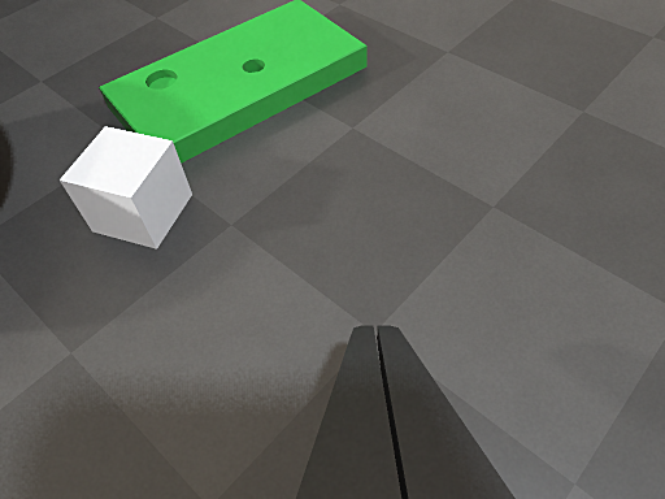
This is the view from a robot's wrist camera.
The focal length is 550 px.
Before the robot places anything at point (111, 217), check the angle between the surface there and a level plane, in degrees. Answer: 90
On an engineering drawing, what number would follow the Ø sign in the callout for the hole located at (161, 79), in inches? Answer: 0.4
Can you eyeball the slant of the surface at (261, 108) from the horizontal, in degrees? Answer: 90
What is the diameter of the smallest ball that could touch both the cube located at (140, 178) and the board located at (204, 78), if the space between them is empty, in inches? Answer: 0.2
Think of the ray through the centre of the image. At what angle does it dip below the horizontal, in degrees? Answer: 53
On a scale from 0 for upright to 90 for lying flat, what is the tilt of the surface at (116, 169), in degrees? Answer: 90
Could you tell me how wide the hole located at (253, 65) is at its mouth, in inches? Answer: 0.3
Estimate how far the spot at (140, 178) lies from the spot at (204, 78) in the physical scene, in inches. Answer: 2.5
